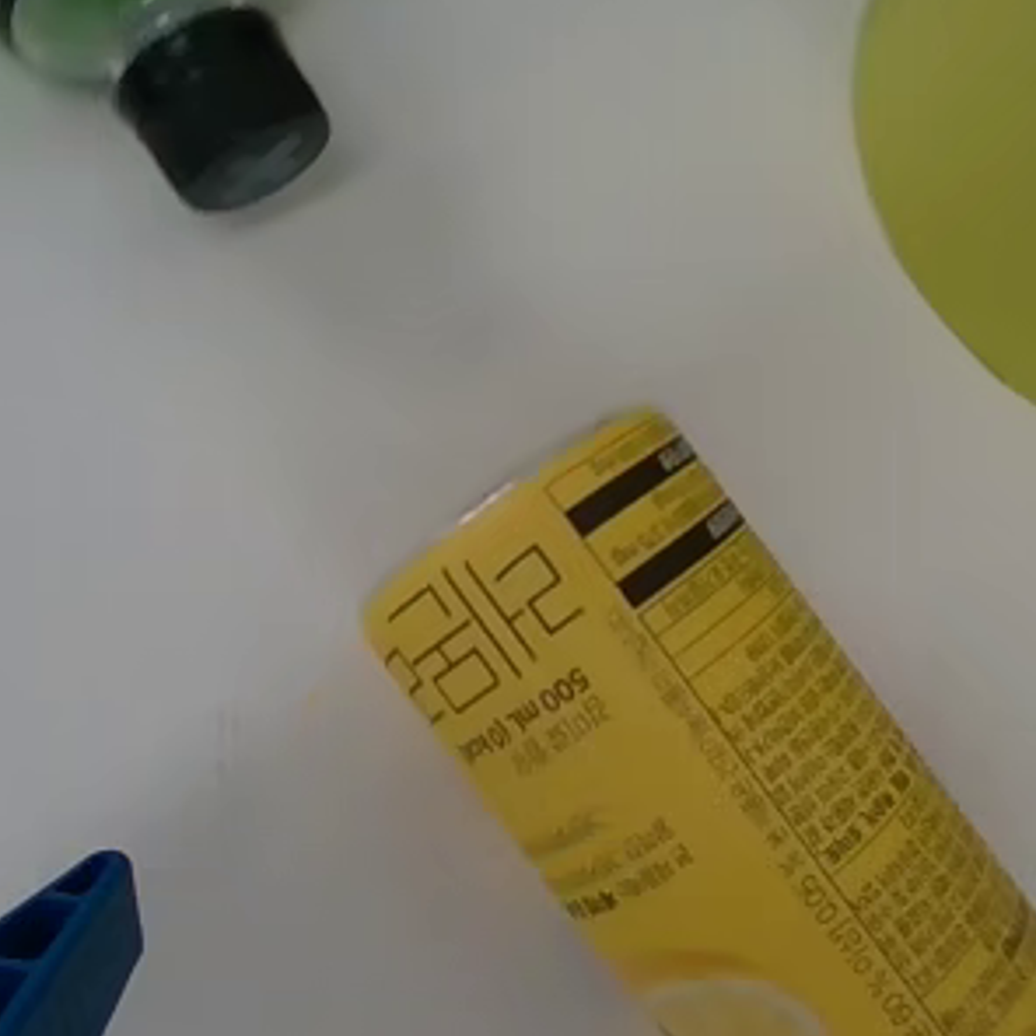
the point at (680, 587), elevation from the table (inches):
2.5
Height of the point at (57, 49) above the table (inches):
1.2
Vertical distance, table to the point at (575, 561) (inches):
2.5
